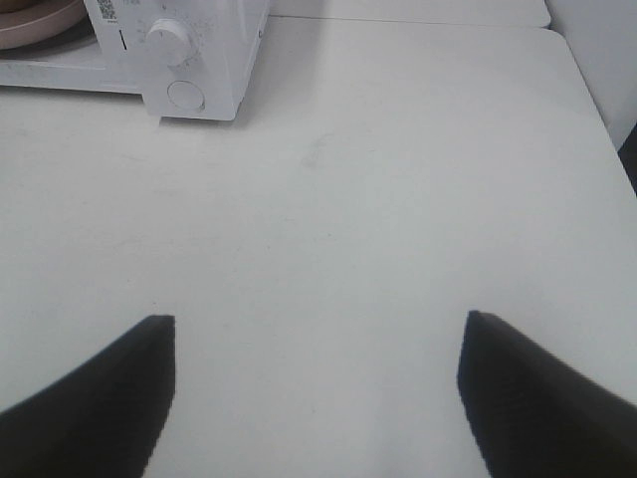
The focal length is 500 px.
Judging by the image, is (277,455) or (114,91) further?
(114,91)

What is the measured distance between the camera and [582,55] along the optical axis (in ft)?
2.030

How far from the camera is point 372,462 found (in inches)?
12.77

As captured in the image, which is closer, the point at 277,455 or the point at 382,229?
the point at 277,455

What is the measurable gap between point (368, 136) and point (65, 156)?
0.312m

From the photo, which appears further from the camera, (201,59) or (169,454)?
(201,59)

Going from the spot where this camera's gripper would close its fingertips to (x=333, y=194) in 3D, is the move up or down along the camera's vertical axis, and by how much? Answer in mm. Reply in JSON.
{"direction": "up", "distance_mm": 56}

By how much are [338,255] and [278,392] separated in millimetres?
128

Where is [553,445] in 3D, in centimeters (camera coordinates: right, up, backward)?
(3.8, -3.6, -8.0)

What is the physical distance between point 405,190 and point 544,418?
40.4 cm

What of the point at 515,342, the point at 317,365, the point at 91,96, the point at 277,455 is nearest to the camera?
the point at 515,342

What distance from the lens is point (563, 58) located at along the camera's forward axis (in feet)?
2.072

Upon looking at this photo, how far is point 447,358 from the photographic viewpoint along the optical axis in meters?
0.370

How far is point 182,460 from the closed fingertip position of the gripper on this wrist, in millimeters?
256

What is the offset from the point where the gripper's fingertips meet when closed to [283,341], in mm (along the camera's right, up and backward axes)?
(-27, -61, -258)

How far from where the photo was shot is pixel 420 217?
1.503ft

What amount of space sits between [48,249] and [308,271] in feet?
0.743

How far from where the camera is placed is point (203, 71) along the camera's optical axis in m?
0.475

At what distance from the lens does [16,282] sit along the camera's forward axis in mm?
414

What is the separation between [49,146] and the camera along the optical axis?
0.518m

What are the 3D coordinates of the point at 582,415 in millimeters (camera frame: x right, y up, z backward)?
(39, -29, -75)

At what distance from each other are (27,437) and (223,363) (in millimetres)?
311

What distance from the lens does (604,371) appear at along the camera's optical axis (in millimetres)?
365

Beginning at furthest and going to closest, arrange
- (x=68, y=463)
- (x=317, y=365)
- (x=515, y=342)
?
(x=317, y=365), (x=515, y=342), (x=68, y=463)

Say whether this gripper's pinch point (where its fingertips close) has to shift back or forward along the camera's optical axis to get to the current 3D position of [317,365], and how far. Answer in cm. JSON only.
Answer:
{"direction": "forward", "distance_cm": 24.5}

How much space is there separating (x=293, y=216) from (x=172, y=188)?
0.122 meters

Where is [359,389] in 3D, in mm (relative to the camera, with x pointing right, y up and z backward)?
(29, -121, -355)
